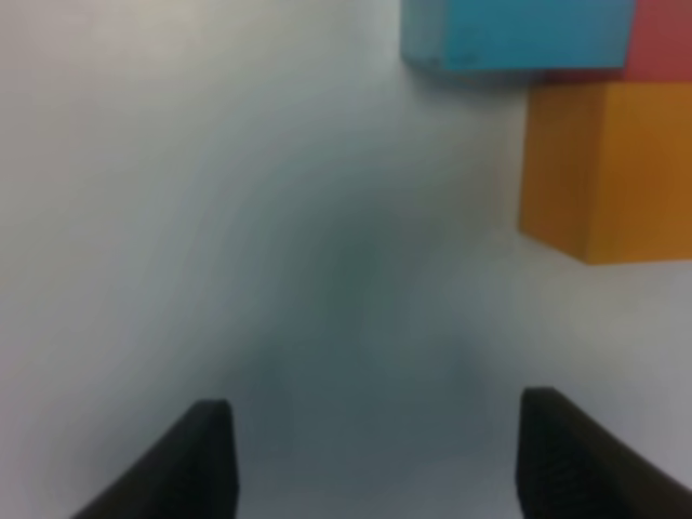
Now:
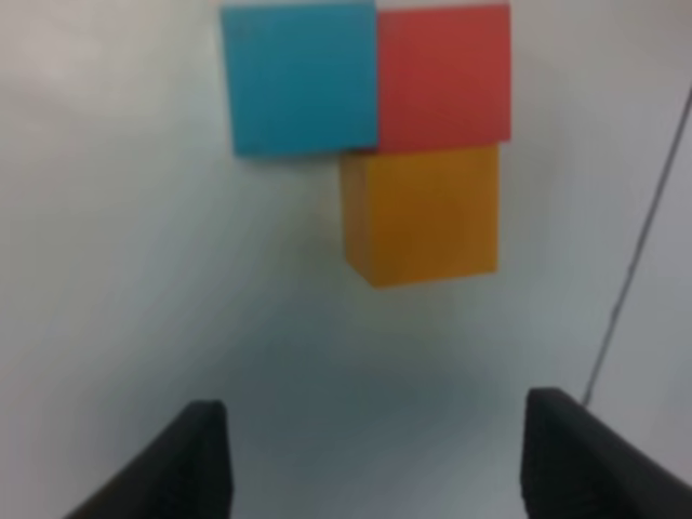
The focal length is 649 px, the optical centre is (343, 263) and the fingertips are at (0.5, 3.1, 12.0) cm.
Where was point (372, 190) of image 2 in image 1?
[608, 125]
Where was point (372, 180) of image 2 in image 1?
[611, 110]
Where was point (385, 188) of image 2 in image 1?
[625, 124]
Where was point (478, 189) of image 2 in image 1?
out of view
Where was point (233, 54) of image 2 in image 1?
out of view
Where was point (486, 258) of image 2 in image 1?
out of view
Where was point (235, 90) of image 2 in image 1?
out of view
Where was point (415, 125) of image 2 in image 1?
[673, 45]
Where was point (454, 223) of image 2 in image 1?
out of view
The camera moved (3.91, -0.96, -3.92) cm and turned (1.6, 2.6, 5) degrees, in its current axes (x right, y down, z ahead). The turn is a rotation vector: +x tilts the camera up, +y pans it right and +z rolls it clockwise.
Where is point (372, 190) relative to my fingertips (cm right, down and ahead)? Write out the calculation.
Match in image 1: (608, 125)
Lens distortion: small
Without the rotation = (608, 125) rotated by (-1.6, -2.6, -5) degrees = (561, 125)
Disparity in x = 561 − 372 = 189 px
Pixels from centre = 561 − 343 = 218 px
Depth = (focal length × move right − pixels from centre × move ahead) ÷ disparity = (649 × 3.91 − 218 × (-3.92)) ÷ 189 = (2537.59 − (-854.56)) ÷ 189 = 3392.15 ÷ 189 = 17.9 cm
Right of the camera = (x − centre x) × depth ÷ focal length = (372 − 343) × 17.9 ÷ 649 = 0.8 cm
Down from the camera = (y − centre y) × depth ÷ focal length = (190 − 263) × 17.9 ÷ 649 = -2.0 cm
Offset = (right, down, depth) − fingertips = (0.8, -2.0, 17.9) − (0.5, 3.1, 12.0) = (0.3, -5.1, 5.9) cm
Between the fingers? no
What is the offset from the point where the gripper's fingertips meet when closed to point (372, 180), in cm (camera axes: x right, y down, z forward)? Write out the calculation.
Match in image 1: (611, 110)
Lens distortion: small
Without the rotation = (611, 110) rotated by (-1.6, -2.6, -5) degrees = (562, 110)
Disparity in x = 562 − 372 = 190 px
Pixels from centre = 562 − 343 = 219 px
Depth = (focal length × move right − pixels from centre × move ahead) ÷ disparity = (649 × 3.91 − 219 × (-3.92)) ÷ 190 = (2537.59 − (-858.48)) ÷ 190 = 3396.07 ÷ 190 = 17.9 cm
Right of the camera = (x − centre x) × depth ÷ focal length = (372 − 343) × 17.9 ÷ 649 = 0.8 cm
Down from the camera = (y − centre y) × depth ÷ focal length = (180 − 263) × 17.9 ÷ 649 = -2.3 cm
Offset = (right, down, depth) − fingertips = (0.8, -2.3, 17.9) − (0.5, 3.1, 12.0) = (0.3, -5.4, 5.9) cm
Between the fingers? no
